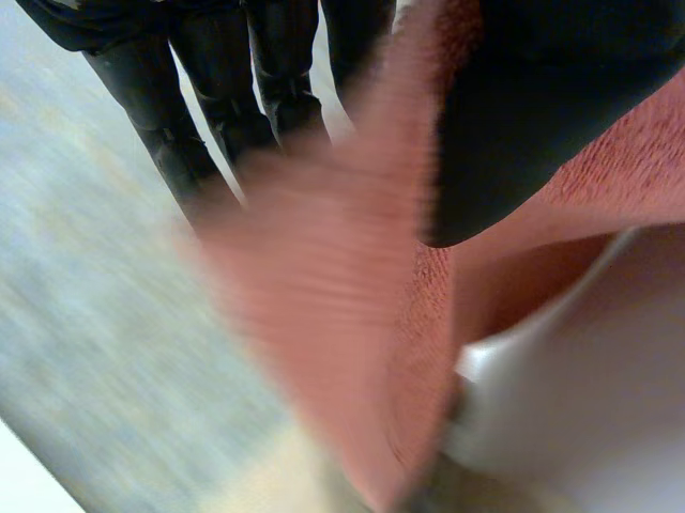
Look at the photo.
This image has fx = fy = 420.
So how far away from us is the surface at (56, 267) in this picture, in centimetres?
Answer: 49.6 centimetres.
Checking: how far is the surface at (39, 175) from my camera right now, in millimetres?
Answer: 497 millimetres.
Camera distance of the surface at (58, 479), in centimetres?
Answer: 48.3 centimetres.
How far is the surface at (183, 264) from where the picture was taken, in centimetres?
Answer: 52.3 centimetres.
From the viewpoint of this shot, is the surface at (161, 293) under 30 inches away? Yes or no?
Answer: Yes.
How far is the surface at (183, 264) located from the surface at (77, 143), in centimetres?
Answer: 19.3 centimetres.
